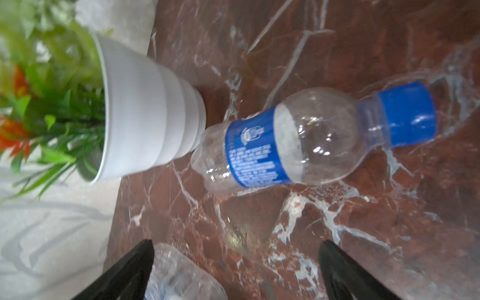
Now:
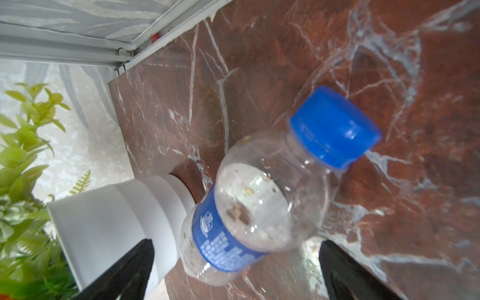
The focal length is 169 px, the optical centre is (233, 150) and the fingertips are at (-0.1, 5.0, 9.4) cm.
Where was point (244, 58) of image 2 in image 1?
[345, 26]
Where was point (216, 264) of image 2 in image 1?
[235, 170]
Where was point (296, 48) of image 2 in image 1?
[395, 47]
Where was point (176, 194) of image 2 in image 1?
[198, 108]
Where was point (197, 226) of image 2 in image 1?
[235, 134]
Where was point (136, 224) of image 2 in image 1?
[164, 109]
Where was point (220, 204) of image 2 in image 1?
[280, 125]
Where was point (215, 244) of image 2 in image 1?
[251, 152]
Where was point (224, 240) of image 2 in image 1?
[265, 152]
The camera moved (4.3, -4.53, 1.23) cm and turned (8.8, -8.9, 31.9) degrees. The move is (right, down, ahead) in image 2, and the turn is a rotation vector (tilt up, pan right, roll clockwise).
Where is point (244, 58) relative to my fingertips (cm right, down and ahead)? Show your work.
Same point in image 1: (345, 26)
Lens distortion: small, but non-square pixels can throw off triangulation
Estimated depth ≈ 12.3 cm
Right of the camera ≈ 0.8 cm
Down from the camera ≈ -6.3 cm
From the fingertips = (right, down, depth) - fingertips = (0.8, -6.3, 12.3) - (-0.1, 5.0, 9.4) = (0.9, -11.3, 2.9) cm
If I closed now, would that point be between the fingertips? no
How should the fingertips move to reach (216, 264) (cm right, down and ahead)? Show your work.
Same point in image 1: (235, 170)
Lens distortion: small
Without the rotation = (235, 170) rotated by (-8.8, 8.9, -31.9) degrees = (279, 185)
Parallax in y = 185 - 264 = -79 px
Pixels from centre = 185 - 150 = 35 px
Depth = (focal length × move down - pixels from centre × move ahead) / parallax = (169 × (-4.53) - 35 × 1.23) / (-79) = (-765.57 - 43.05) / (-79) = -808.62 / (-79) = 10.2 cm
Right of the camera ≈ -1.1 cm
Down from the camera ≈ 6.4 cm
From the fingertips = (right, down, depth) - fingertips = (-1.1, 6.4, 10.2) - (-0.1, 5.0, 9.4) = (-1.0, 1.4, 0.8) cm
If I closed now, would that point be between the fingertips? maybe
